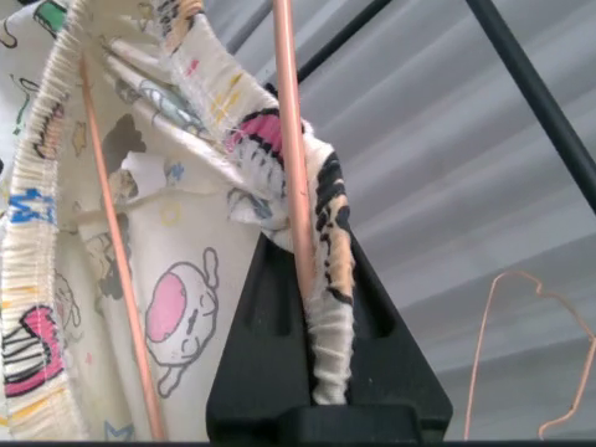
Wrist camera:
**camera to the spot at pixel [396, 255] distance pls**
1241 mm

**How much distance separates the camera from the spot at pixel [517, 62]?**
600 mm

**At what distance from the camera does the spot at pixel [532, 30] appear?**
1041 mm

